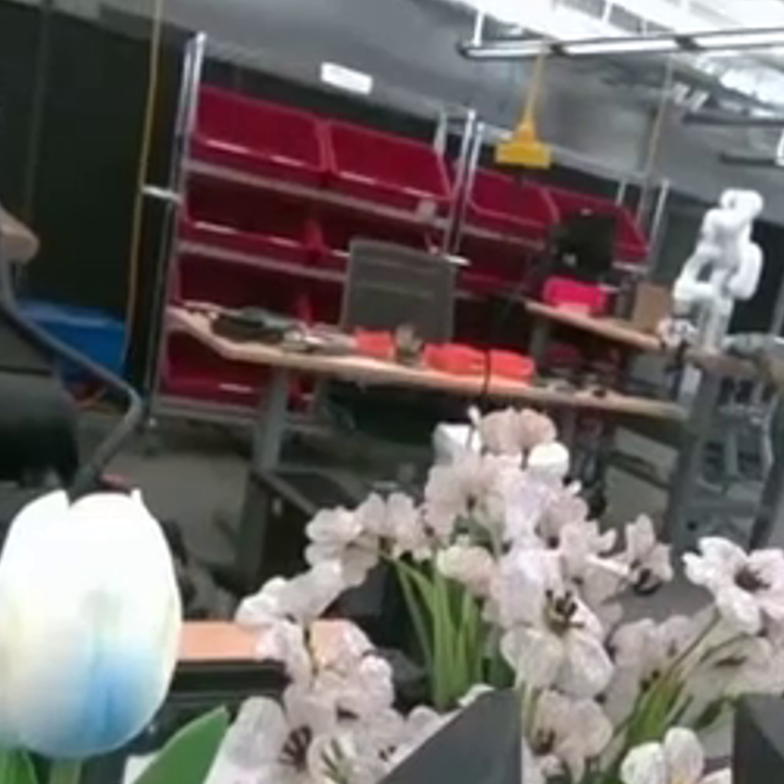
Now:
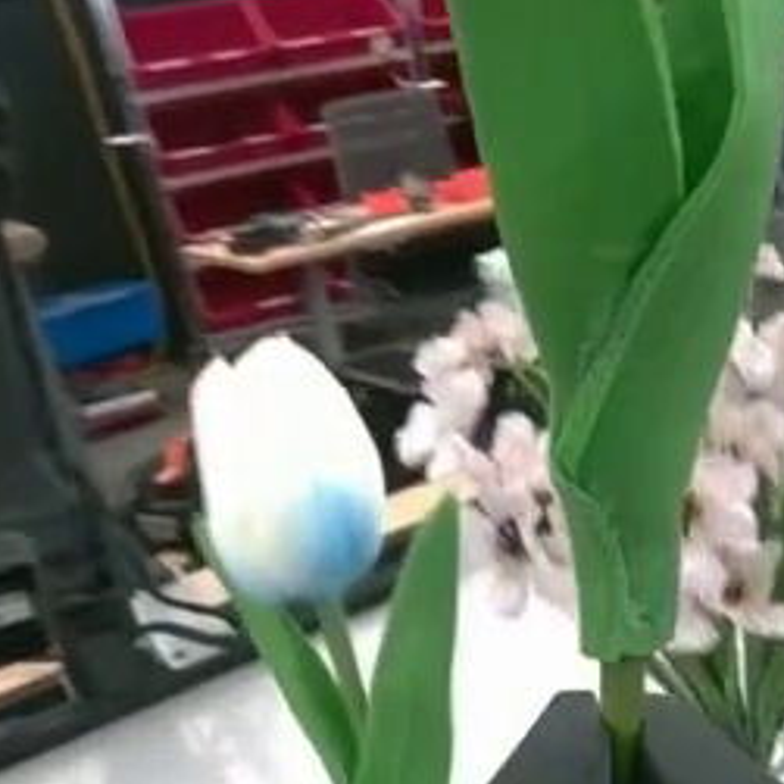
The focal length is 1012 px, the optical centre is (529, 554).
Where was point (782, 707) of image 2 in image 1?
out of view
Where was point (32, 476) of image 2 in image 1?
out of view
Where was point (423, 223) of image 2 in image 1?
[400, 374]
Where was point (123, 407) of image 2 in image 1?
hidden
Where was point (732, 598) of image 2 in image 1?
out of view
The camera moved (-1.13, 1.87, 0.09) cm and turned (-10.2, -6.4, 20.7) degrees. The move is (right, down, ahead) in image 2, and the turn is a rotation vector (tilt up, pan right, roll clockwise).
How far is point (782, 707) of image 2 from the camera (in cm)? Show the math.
Same point in image 1: out of view, so can't triangulate
Estimated depth: about 34.1 cm
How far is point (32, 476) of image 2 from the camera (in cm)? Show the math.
Same point in image 1: out of view, so can't triangulate
Estimated depth: about 61.1 cm
